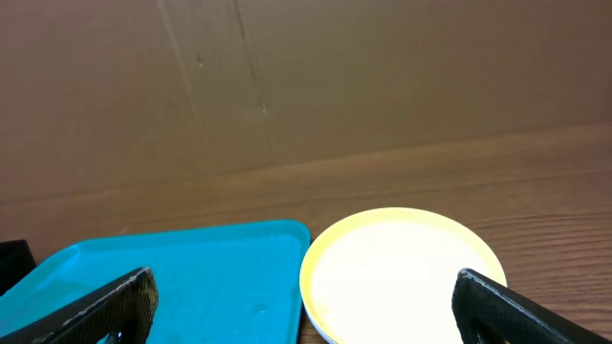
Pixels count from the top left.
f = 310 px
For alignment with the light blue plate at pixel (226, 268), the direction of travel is left.
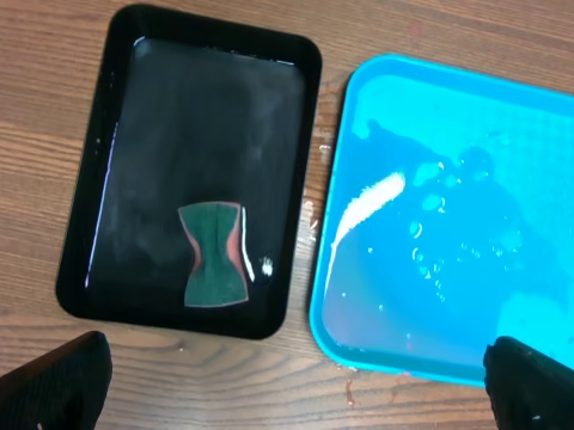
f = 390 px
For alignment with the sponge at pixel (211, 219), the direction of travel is left.
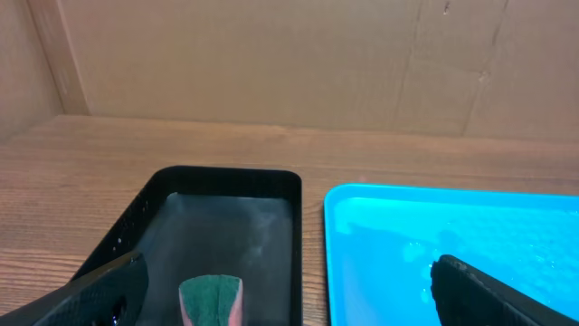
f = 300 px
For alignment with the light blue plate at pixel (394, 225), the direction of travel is right.
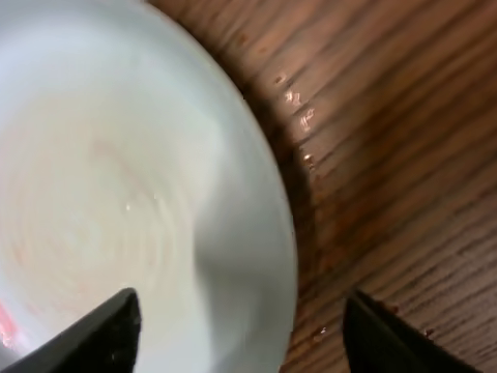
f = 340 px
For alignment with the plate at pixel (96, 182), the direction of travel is left.
